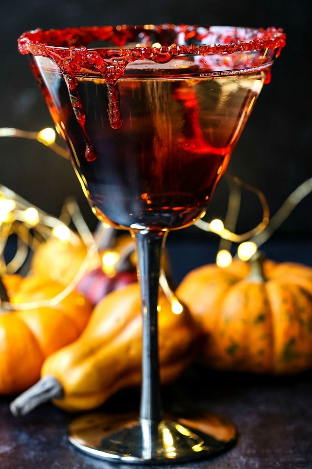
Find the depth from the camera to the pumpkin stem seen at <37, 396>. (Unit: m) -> about 0.46 metres
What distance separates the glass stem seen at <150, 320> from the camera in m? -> about 0.44 metres
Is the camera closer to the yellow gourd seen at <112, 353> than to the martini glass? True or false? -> false
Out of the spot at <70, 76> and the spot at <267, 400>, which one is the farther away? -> the spot at <267, 400>
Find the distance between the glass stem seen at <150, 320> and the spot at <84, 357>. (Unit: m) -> about 0.04 metres
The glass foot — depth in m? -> about 0.45 metres
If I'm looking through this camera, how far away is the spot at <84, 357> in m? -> about 0.47 metres
